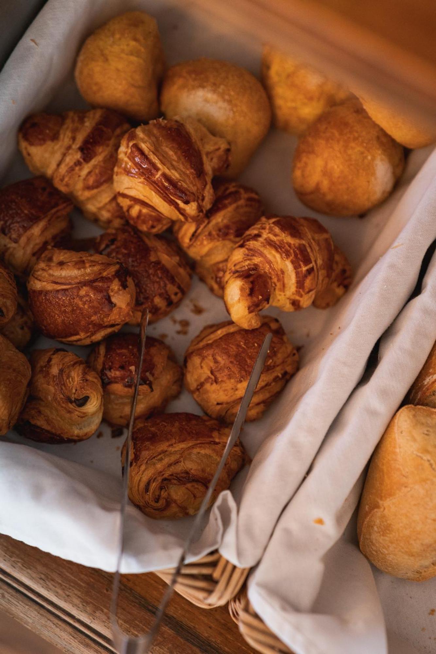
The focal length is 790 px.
How wide must the gripper open to fit around the baked croissant with flaky layers at x=279, y=268 in cm? Answer: Best guess: 6.4 cm.
How wide is the scored croissant top at x=77, y=157, so I know how far to open the claw in cm? Answer: About 6.7 cm across.
If you stretched a string from the baked croissant with flaky layers at x=279, y=268 straight to the scored croissant top at x=77, y=157, how long would it be in cm? Answer: About 15.9 cm apart.
longest dimension the round dinner roll at x=219, y=104
[cm] Answer: I'd put the round dinner roll at x=219, y=104 at 8.3 cm.
Estimate the camera's range to the baked croissant with flaky layers at x=279, y=268. [cm] Answer: Estimated at 52.5 cm.
